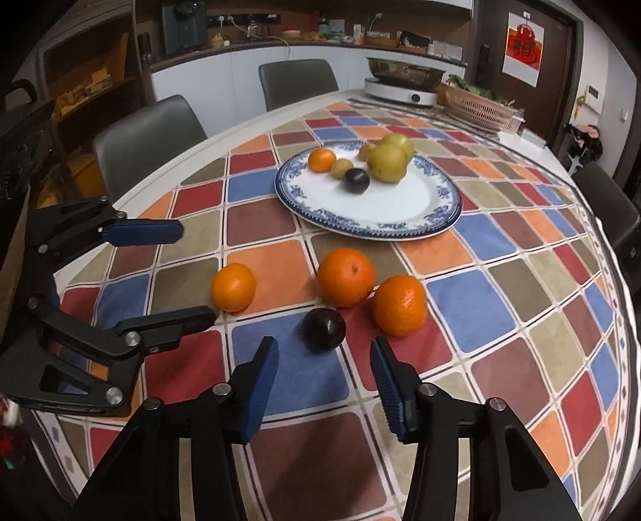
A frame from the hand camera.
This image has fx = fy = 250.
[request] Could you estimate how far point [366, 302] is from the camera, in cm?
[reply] 17.8 cm
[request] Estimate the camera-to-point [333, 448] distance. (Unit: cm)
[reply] 11.7 cm
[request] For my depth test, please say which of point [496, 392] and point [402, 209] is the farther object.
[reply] Point [402, 209]
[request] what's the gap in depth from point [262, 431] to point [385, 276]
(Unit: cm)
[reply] 7.0 cm
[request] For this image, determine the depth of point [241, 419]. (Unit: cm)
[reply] 6.7 cm
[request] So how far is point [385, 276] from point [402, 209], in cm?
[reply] 9.1 cm
